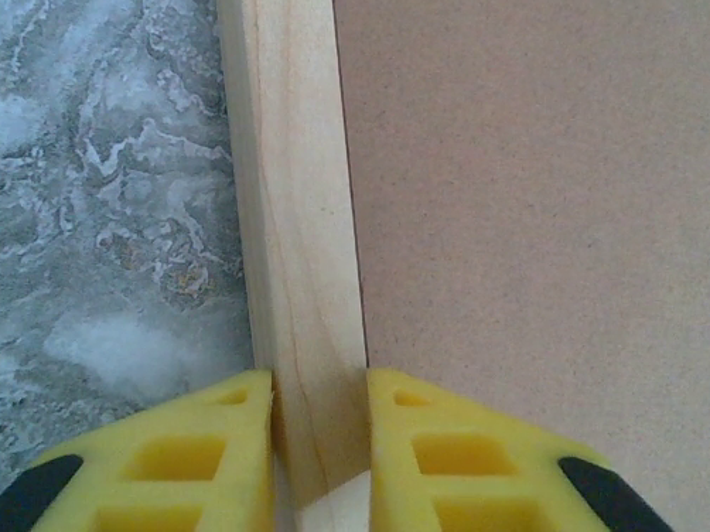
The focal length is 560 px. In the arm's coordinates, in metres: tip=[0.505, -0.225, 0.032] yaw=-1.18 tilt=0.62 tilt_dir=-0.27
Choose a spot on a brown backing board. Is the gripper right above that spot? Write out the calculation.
Brown backing board: pixel (550, 96)
Spot straight below the gripper: (318, 402)
Offset right in the picture: about 0.056 m
Offset up in the picture: about 0.057 m
Picture right, in the arm's axes = (cos(yaw), sin(yaw)) = (cos(-1.18), sin(-1.18)) = (0.381, -0.925)
Picture up, in the arm's axes = (-sin(yaw), cos(yaw)) = (0.925, 0.381)
Move = offset right * picture right + offset up * picture up = 0.056 * (0.381, -0.925) + 0.057 * (0.925, 0.381) = (0.074, -0.030) m
Target = tip + move = (0.505, -0.225) + (0.074, -0.030) = (0.579, -0.255) m
Length of the move = sqrt(0.074^2 + (-0.030)^2) = 0.080 m
Lined up (within 0.02 m)? 0.080 >= 0.02, so no
